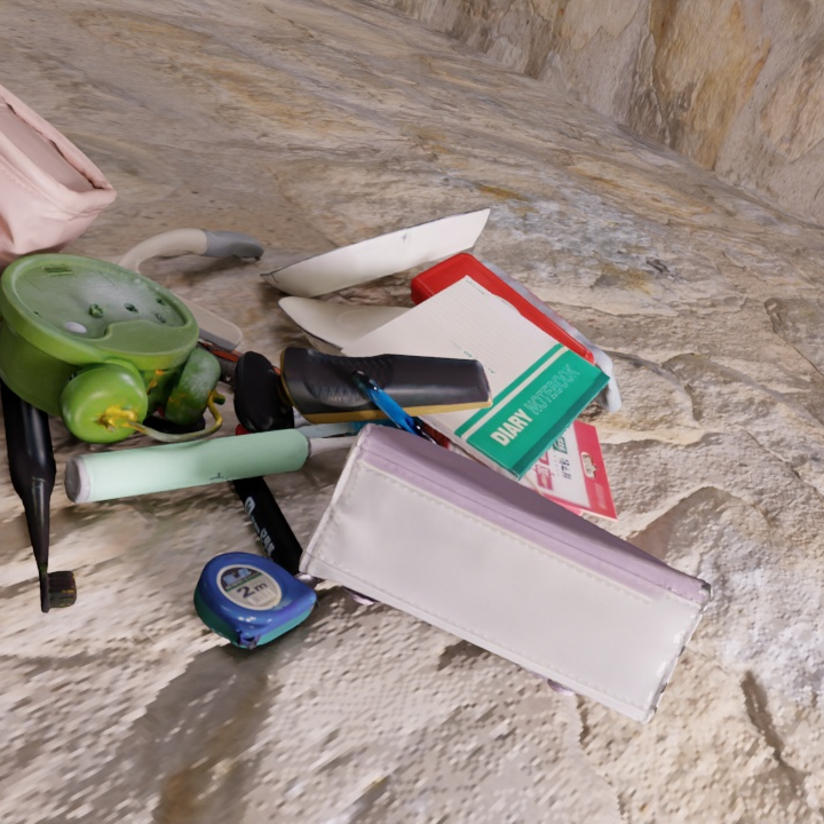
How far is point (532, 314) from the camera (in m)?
0.93
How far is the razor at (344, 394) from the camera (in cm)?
67.8
